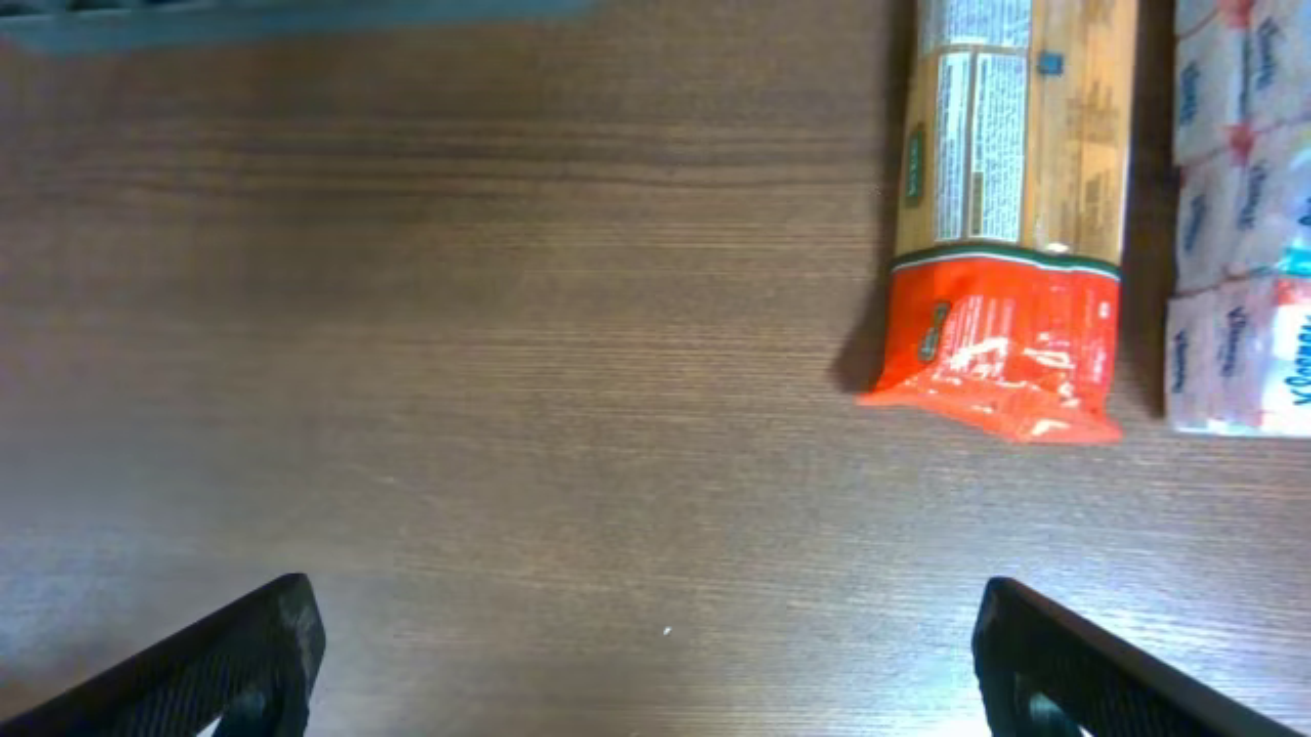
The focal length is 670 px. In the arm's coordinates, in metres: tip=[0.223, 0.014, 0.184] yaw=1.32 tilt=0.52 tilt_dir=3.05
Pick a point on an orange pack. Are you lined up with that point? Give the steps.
Orange pack: pixel (1004, 318)
Going straight down, the gripper lands at: (693, 484)
Offset right in the image ≈ 0.117 m
Offset up in the image ≈ 0.065 m
Image right, in the arm's axes = (cos(yaw), sin(yaw)) = (cos(1.32), sin(1.32)) = (0.248, 0.969)
Image up, in the arm's axes = (-sin(yaw), cos(yaw)) = (-0.969, 0.248)
Move = offset right × image right + offset up × image up = 0.117 × (0.248, 0.969) + 0.065 × (-0.969, 0.248) = (-0.034, 0.129) m
Target = tip + move = (0.223, 0.014) + (-0.034, 0.129) = (0.189, 0.143) m
Distance to move = √((-0.034)² + 0.129²) = 0.133 m
Lined up (within 0.02 m)? 0.133 ≥ 0.02, so no
